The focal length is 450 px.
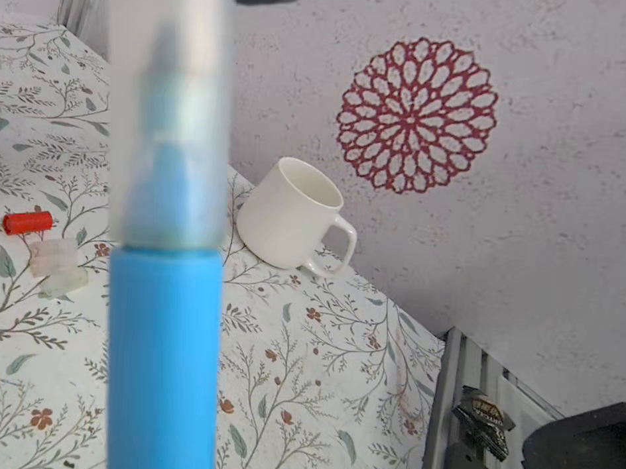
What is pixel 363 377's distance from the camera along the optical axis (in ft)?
1.566

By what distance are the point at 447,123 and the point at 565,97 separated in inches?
4.07

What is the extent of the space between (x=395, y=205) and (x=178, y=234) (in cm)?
61.6

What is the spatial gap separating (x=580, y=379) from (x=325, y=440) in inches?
15.61

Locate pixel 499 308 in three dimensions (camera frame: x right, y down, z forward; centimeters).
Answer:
(21.3, 8.8, 65.8)

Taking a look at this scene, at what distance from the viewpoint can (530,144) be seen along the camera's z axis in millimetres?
599

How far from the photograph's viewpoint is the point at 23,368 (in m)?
0.247

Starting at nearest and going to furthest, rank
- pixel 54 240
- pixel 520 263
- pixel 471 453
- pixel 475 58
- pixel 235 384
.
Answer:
1. pixel 54 240
2. pixel 235 384
3. pixel 471 453
4. pixel 475 58
5. pixel 520 263

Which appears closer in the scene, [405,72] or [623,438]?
[623,438]

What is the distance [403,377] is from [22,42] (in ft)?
2.037

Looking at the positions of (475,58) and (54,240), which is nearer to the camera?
(54,240)

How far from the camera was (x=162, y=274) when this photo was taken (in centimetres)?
4.9

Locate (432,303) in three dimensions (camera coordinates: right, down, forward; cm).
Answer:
(14.4, 8.9, 68.0)

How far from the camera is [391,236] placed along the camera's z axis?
670mm

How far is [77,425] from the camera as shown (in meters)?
0.249

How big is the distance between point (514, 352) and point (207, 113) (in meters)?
0.683

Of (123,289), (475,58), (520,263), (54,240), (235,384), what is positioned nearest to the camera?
(123,289)

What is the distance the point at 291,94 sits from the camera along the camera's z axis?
65.2 centimetres

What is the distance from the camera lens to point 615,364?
2.111 feet

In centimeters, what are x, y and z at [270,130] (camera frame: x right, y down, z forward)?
(-6.7, -14.3, 67.3)

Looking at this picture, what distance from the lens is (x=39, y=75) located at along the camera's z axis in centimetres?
50.2

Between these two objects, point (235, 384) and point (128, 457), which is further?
point (235, 384)

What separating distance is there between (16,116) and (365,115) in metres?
0.430
